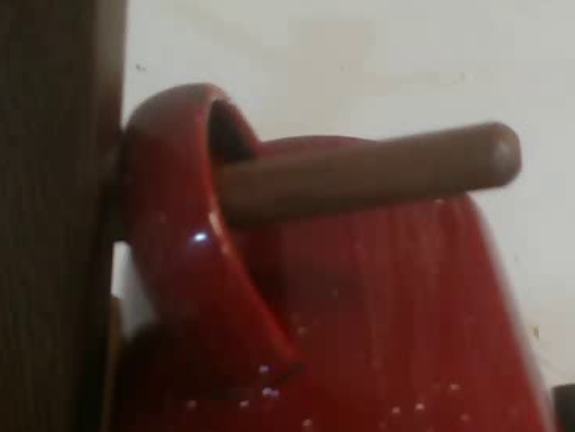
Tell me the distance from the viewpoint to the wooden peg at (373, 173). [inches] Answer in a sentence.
The range from the camera to the wooden peg at (373, 173) is 5.4 inches.
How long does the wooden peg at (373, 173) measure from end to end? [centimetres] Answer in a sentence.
The physical length of the wooden peg at (373, 173) comes to roughly 4.4 centimetres.
